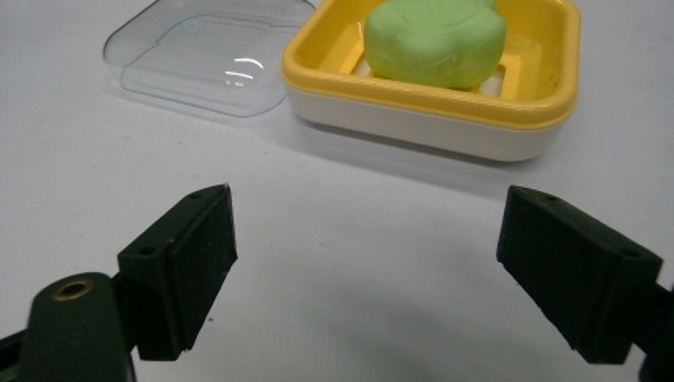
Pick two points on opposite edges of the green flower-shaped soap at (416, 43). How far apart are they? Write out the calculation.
Real size ≈ 6.3 cm
Endpoints: (364, 43), (504, 43)
Apparent size = 504 − 364 = 140 px
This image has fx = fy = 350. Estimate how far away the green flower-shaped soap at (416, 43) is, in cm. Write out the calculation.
Depth = focal length × real size / apparent size = 350 × 6.3 / 140 = 15.8 cm
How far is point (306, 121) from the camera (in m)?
0.19
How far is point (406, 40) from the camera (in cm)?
15.0
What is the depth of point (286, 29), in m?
0.25
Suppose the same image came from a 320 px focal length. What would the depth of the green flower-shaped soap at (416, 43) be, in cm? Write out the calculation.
Depth = focal length × real size / apparent size = 320 × 6.3 / 140 = 14.4 cm
